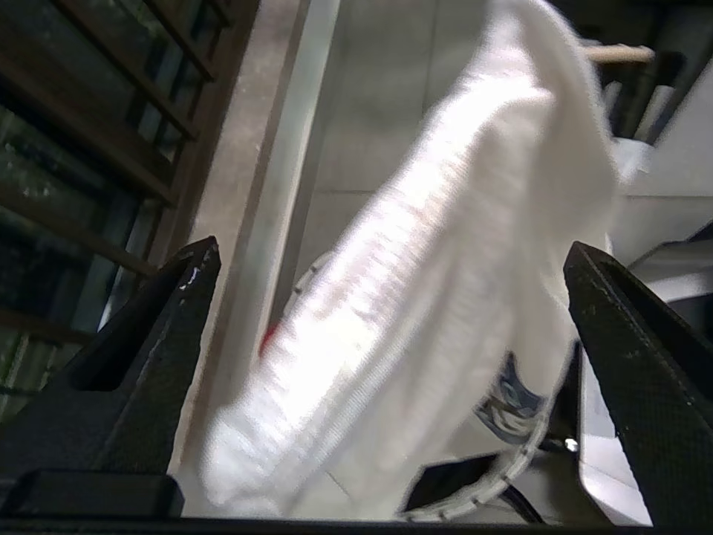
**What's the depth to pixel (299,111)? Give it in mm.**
Its depth is about 1071 millimeters.

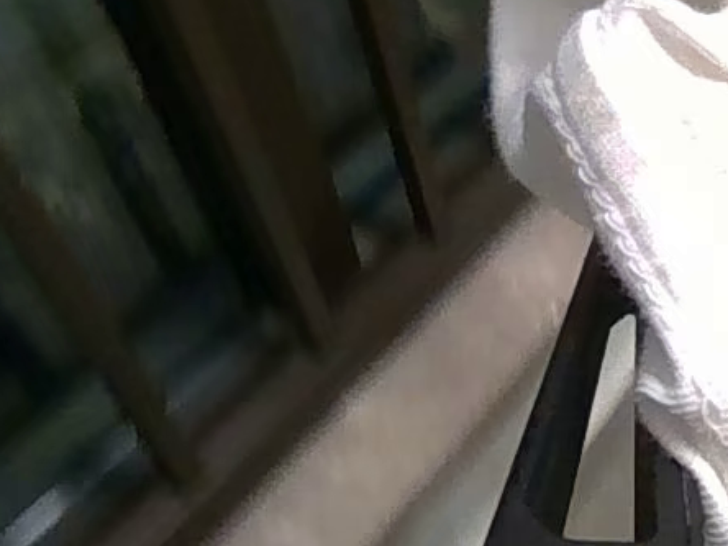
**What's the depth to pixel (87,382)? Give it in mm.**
Its depth is about 696 millimeters.

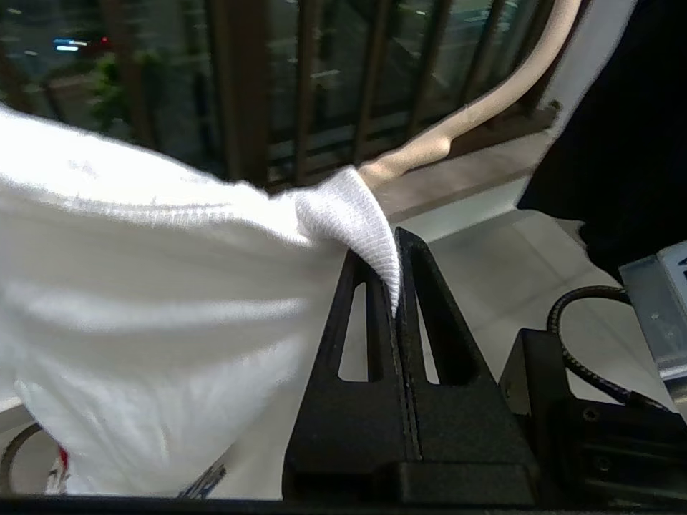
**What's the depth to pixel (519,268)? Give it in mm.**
Its depth is about 1299 millimeters.

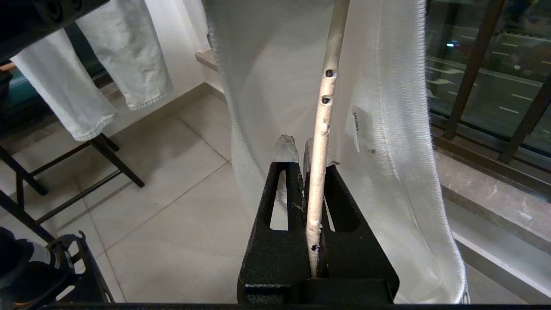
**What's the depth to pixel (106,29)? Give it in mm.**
Its depth is about 787 millimeters.

